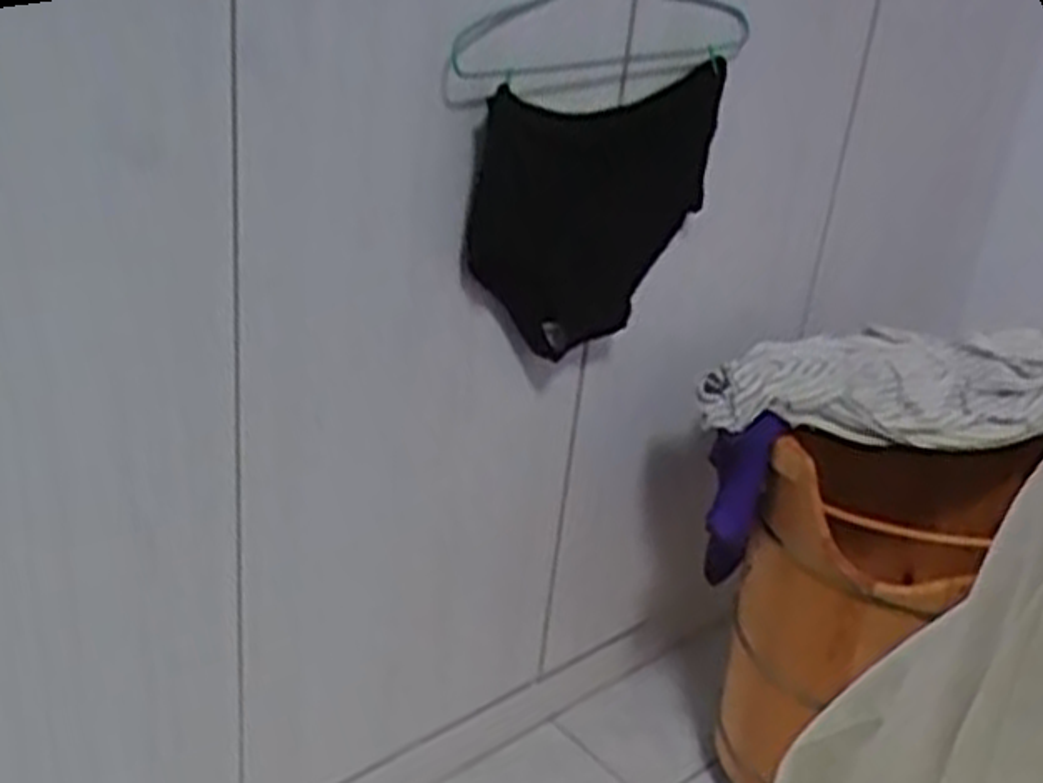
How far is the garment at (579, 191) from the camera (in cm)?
104.6
